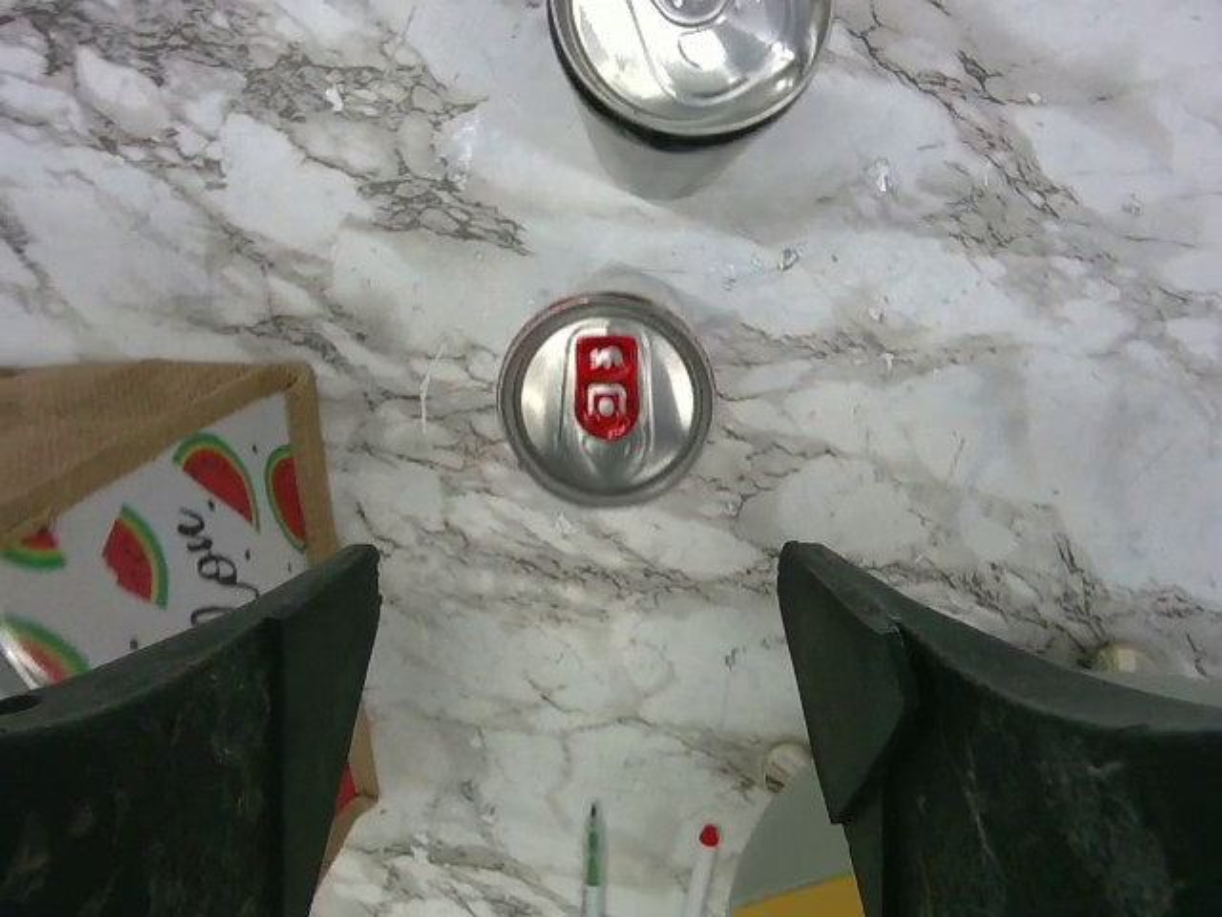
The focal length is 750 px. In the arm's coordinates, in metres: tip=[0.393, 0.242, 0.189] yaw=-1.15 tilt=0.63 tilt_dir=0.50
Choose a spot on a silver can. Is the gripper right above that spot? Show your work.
Silver can: at (604, 386)
Where the gripper would land: (592, 499)
Error right in the picture ~ 0.003 m
Error up in the picture ~ 0.028 m
Picture right, in the arm's axes = (cos(yaw), sin(yaw)) = (cos(-1.15), sin(-1.15)) = (0.408, -0.913)
Picture up, in the arm's axes = (-sin(yaw), cos(yaw)) = (0.913, 0.408)
Move = error right * picture right + error up * picture up = 0.003 * (0.408, -0.913) + 0.028 * (0.913, 0.408) = (0.027, 0.009) m
Target = tip + move = (0.393, 0.242) + (0.027, 0.009) = (0.420, 0.251) m
Distance to move = sqrt(0.027**2 + 0.009**2) = 0.028 m
Lined up (within 0.02 m)? 0.028 >= 0.02, so no
